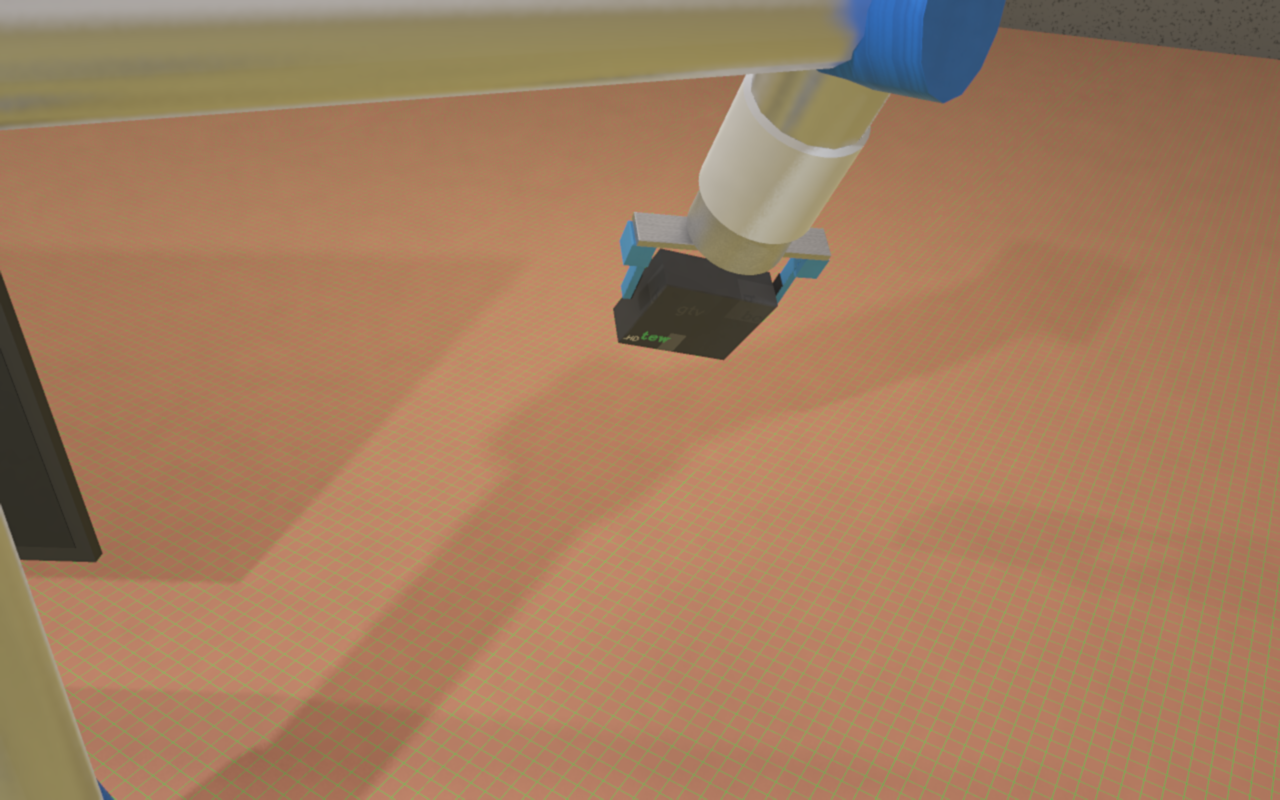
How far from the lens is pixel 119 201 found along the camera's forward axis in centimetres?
140.0

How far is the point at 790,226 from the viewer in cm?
55.4

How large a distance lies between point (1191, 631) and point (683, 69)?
1.837 feet

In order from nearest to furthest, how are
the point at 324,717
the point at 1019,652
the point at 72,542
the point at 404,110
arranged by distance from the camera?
the point at 72,542 < the point at 324,717 < the point at 1019,652 < the point at 404,110

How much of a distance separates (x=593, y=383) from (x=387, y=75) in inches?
26.04

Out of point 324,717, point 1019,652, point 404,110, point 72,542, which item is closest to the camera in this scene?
point 72,542

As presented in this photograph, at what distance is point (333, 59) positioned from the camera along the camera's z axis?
0.315 m

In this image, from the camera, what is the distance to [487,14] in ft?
1.093

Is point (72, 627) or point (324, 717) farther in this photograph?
point (72, 627)

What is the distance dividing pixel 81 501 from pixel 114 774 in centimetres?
16.6

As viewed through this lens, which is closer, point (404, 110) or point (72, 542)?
point (72, 542)

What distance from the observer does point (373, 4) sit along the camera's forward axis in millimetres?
312

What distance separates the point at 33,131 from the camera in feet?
5.489

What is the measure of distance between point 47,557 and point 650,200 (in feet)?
3.189

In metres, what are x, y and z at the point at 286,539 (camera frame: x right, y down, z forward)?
(-0.276, 0.109, 0.782)

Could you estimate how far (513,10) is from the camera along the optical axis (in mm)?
337

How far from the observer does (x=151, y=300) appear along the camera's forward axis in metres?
1.136

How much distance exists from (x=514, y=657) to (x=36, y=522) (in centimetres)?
30.0

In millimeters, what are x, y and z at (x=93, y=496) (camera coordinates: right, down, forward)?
(-451, 80, 827)

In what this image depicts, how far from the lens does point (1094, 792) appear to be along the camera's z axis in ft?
1.934

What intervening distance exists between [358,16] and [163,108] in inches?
2.57

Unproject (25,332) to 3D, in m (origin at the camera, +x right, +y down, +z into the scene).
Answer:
(-0.657, -0.072, 1.070)

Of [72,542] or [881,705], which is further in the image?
[881,705]
